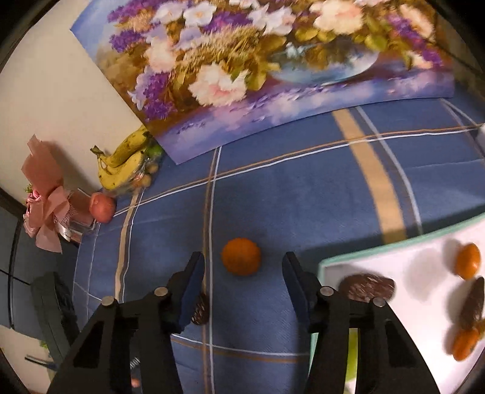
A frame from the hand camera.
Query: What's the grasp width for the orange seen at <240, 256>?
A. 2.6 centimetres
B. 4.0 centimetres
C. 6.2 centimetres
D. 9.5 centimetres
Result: B. 4.0 centimetres
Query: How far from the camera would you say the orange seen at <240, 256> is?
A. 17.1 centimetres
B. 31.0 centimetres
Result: A. 17.1 centimetres
